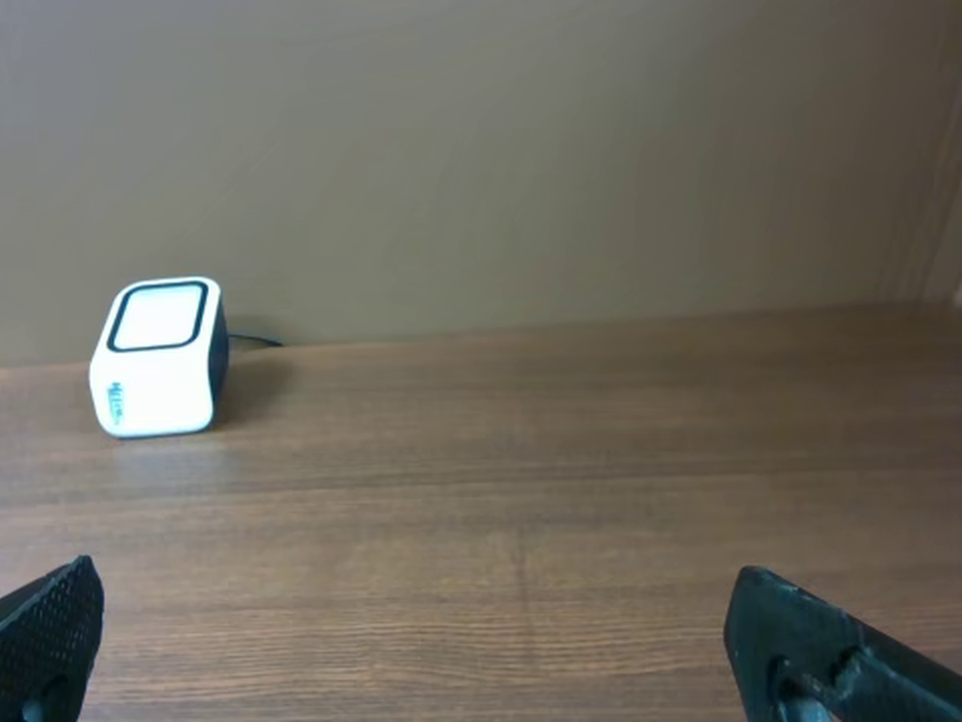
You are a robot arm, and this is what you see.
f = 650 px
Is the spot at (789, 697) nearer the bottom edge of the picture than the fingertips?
Yes.
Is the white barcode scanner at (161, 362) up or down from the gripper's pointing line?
Down.
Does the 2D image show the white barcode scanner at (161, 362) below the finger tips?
No.
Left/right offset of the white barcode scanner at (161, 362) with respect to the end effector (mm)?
Left by 194 millimetres.
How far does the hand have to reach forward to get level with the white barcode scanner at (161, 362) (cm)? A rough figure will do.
Roughly 37 centimetres.
